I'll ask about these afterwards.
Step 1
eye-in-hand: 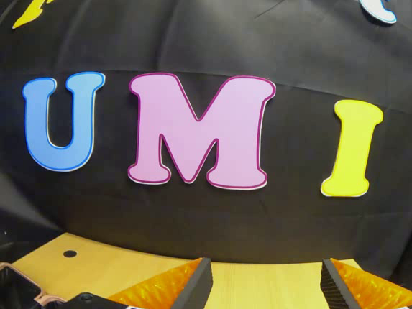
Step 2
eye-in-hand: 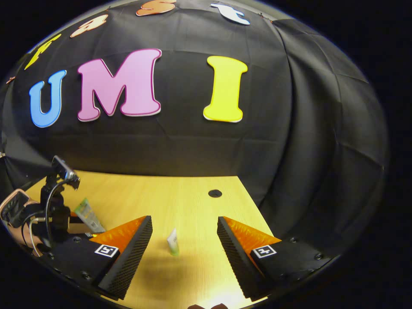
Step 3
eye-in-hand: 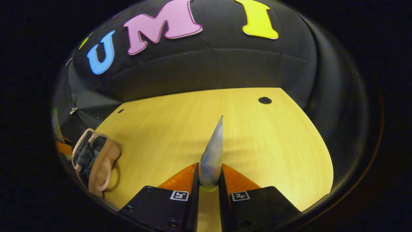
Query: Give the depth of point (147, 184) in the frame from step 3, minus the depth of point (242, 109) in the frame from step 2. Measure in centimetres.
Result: -34.8 cm
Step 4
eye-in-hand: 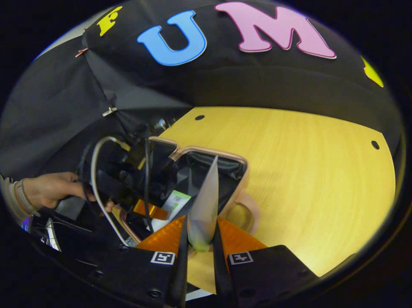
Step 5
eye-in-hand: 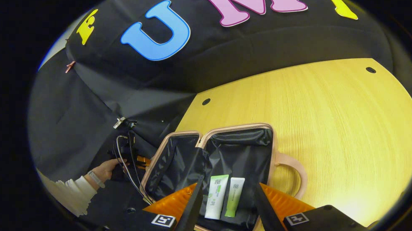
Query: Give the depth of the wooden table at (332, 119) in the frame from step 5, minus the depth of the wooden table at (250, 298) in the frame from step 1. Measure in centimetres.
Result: -23.5 cm
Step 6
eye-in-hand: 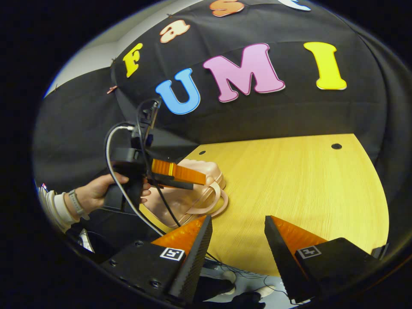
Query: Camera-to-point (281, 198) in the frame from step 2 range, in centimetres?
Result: 66.8 cm
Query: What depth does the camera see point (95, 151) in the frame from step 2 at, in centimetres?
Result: 47.8 cm
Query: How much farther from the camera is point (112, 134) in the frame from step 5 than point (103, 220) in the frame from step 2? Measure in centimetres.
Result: 38.8 cm
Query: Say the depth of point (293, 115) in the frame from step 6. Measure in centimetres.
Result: 57.7 cm
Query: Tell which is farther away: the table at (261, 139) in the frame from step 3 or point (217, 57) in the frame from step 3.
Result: point (217, 57) in the frame from step 3
